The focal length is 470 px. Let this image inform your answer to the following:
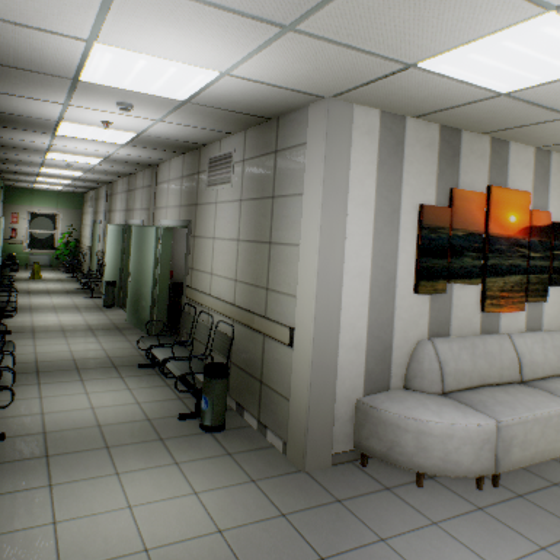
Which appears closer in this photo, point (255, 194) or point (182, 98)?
point (182, 98)

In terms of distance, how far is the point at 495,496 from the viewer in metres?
4.16

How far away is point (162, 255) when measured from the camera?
339 inches

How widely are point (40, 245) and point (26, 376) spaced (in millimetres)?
14821

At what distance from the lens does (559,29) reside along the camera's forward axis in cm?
249

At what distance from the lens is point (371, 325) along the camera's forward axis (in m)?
4.53

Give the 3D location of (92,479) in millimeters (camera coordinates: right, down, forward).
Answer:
(-1507, 1559, 3902)

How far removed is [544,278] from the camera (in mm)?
5699

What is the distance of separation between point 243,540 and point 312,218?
2.48m

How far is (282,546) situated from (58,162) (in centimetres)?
889

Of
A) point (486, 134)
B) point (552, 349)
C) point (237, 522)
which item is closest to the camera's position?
point (237, 522)

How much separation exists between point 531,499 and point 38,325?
843 cm

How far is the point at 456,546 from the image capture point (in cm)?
347

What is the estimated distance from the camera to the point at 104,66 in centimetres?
348

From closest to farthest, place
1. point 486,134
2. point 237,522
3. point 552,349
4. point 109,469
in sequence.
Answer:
1. point 237,522
2. point 109,469
3. point 486,134
4. point 552,349

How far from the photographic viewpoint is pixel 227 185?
592 centimetres

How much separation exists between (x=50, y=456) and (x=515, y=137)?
5592 millimetres

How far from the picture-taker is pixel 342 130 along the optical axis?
4081mm

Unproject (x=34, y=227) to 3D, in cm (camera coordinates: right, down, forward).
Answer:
(-1023, -226, 1892)

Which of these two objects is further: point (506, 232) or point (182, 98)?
point (506, 232)

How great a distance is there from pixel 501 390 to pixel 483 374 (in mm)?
215

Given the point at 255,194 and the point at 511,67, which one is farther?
the point at 255,194

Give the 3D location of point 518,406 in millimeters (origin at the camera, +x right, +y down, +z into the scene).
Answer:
(2178, 1122, 4508)
